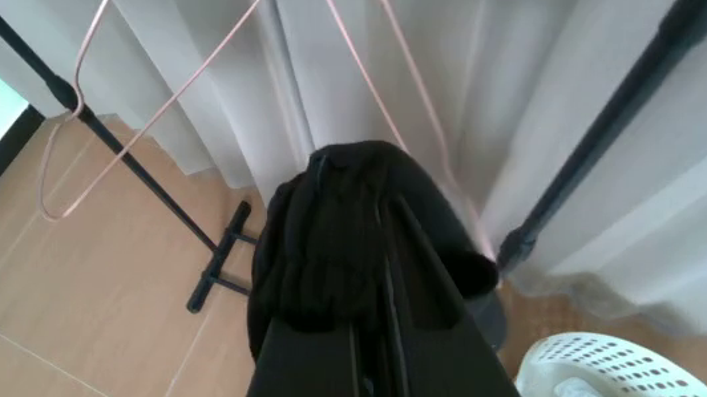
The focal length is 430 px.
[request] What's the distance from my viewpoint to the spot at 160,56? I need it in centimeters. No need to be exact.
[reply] The spot at 160,56 sits about 91 centimeters away.
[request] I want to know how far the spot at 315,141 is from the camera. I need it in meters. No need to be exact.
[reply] 0.95 meters or so.
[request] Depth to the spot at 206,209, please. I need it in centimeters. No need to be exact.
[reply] Looks like 153 centimeters.
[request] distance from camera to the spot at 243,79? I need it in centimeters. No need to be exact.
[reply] 91 centimeters.
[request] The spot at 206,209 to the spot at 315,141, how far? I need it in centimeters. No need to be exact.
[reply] They're about 75 centimeters apart.
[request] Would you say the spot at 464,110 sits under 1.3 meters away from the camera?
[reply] Yes
